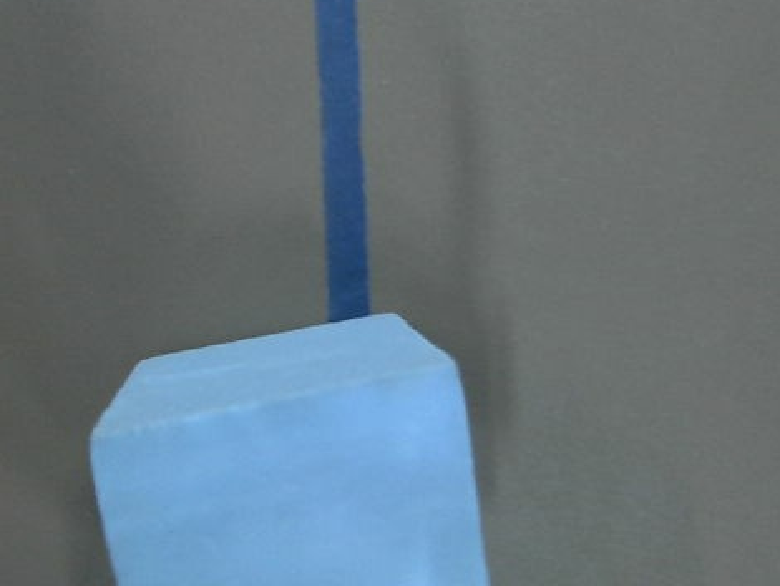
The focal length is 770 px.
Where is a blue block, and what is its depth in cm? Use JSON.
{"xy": [292, 457], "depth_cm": 12.2}
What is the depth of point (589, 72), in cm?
18.4
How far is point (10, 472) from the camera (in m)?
0.177
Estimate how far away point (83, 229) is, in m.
0.178
